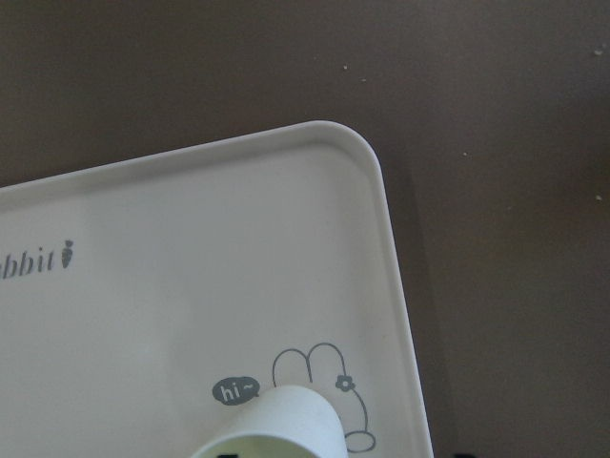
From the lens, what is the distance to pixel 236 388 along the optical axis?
257mm

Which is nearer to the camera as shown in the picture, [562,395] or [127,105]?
[562,395]

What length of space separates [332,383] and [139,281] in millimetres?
129

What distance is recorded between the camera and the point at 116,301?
10.52 inches

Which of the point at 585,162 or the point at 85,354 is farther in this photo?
the point at 85,354

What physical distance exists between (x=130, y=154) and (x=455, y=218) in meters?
0.20

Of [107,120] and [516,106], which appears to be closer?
[516,106]

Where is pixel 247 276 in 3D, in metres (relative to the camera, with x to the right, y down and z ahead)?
(-0.034, 0.028, 0.257)

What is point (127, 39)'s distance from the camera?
10.65 inches

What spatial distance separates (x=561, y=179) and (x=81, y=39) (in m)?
0.29

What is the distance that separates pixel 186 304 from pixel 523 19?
249mm

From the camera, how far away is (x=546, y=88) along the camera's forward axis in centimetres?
23.8

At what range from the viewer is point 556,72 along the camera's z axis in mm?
238

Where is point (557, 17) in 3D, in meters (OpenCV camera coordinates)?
(0.136, -0.114, 0.238)

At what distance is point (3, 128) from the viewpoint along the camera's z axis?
281mm

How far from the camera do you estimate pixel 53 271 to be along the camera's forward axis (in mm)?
273

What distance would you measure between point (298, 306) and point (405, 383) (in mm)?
72

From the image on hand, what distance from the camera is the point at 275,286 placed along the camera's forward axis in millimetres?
254

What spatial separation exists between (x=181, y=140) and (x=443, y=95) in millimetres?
154

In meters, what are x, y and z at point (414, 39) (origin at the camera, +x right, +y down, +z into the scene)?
(0.061, -0.106, 0.248)

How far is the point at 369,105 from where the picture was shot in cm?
25.1
